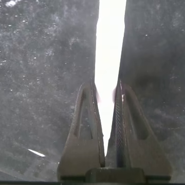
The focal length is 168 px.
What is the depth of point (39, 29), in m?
0.105
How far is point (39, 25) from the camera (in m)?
0.104
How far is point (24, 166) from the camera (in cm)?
20.0
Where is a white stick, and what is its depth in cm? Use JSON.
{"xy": [110, 41], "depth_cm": 10.7}
